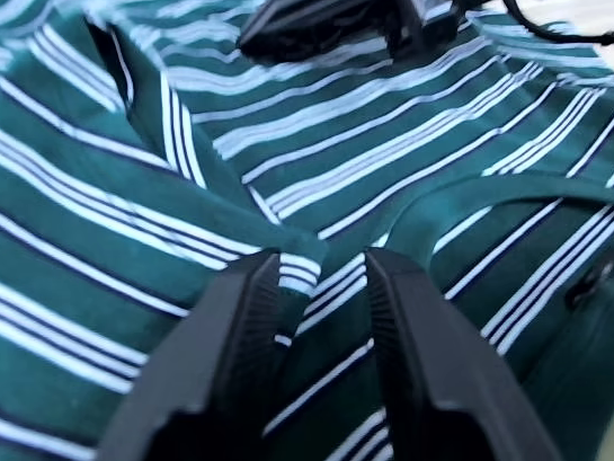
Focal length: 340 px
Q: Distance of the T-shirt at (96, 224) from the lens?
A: 11.7 cm
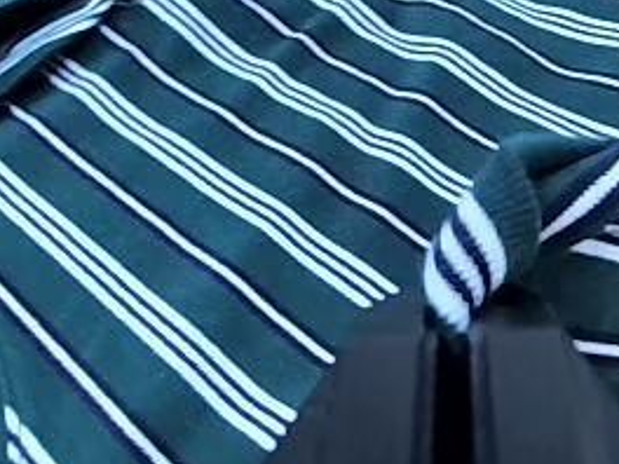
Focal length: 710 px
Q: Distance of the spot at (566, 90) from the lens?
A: 17.6 cm
